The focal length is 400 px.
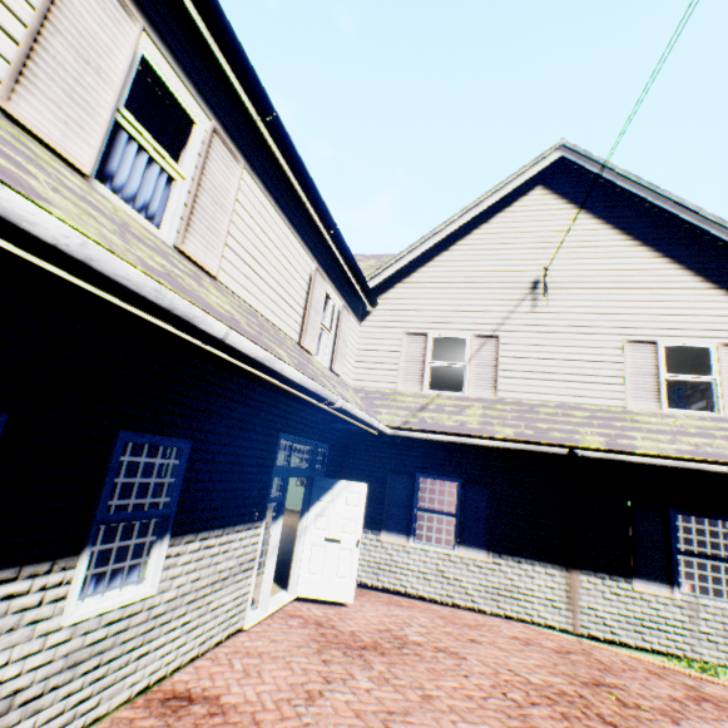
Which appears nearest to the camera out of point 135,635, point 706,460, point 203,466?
point 135,635

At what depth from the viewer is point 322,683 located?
16.2 feet

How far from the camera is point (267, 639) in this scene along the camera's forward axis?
596 cm

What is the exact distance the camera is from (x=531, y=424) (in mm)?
8519

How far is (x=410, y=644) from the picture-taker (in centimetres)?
647

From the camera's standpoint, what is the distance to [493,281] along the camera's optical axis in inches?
409

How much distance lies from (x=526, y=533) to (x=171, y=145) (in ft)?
30.7

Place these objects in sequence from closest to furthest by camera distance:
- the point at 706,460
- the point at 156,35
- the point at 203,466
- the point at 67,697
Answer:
the point at 67,697 < the point at 156,35 < the point at 203,466 < the point at 706,460

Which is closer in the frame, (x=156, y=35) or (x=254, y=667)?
(x=156, y=35)

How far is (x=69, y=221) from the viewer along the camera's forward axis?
74.2 inches

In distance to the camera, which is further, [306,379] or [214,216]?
[214,216]

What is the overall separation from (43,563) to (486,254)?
10.4m

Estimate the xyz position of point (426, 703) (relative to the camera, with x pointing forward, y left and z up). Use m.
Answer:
(4.83, -0.72, -3.98)

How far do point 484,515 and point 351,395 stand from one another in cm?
409

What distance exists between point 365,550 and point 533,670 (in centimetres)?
412

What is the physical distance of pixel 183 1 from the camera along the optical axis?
3.88m

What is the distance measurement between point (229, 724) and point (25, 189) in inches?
191

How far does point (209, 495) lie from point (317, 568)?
3.79 metres

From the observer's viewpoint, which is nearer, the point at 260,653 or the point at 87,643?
the point at 87,643

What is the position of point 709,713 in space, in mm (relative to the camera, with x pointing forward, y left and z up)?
(5486, -4504, -4554)

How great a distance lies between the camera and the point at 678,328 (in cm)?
904

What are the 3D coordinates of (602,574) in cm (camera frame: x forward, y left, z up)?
(821, -471, -416)

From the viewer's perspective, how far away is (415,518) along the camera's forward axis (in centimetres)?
936
